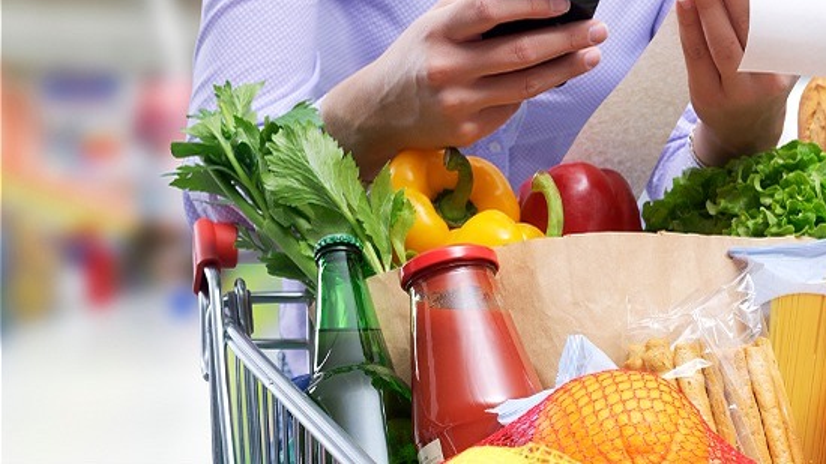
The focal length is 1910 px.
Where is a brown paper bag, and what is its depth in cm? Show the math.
Pixel: (580, 287)
Opposite edges: (382, 326), (781, 239)
Span in pixels = √((781 - 382)² + (326 - 239)²) = 408 px
Physical span ≈ 23.3 cm
Depth = focal length × physical span / span in pixels = 1910 × 23.3 / 408 = 109.1 cm
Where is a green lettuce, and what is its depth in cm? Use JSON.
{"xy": [772, 195], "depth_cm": 117.9}
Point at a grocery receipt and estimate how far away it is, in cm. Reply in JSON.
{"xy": [769, 50], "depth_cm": 114.3}
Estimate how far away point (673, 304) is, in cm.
110.3
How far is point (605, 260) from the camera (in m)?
1.095
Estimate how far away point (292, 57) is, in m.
1.392
